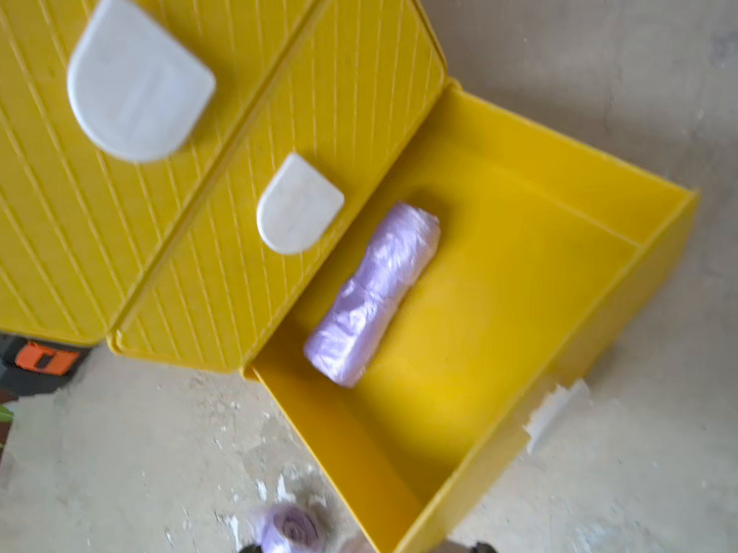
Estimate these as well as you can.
Operator: How wide must the gripper open to fit around the lilac roll at (346, 338)? Give it in cm.
Robot: 3.3 cm
